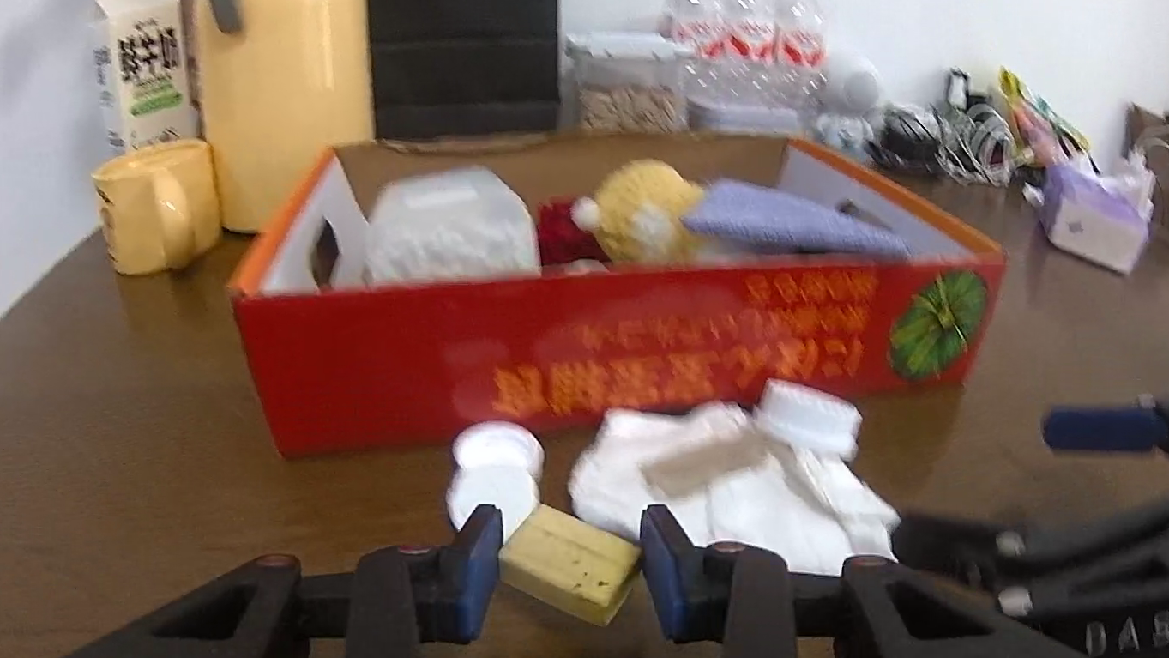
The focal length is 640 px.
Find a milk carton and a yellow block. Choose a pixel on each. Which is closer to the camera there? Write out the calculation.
Milk carton: pixel (137, 47), depth ~ 40.3 cm
Yellow block: pixel (580, 570), depth ~ 13.5 cm
Compare the depths: 13.5 < 40.3
Answer: yellow block
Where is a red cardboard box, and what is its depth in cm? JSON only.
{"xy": [352, 365], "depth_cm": 21.1}
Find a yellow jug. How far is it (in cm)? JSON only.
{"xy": [285, 4], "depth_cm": 36.1}
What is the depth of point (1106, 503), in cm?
20.6
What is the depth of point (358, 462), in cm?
23.0
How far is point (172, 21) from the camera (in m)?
0.420
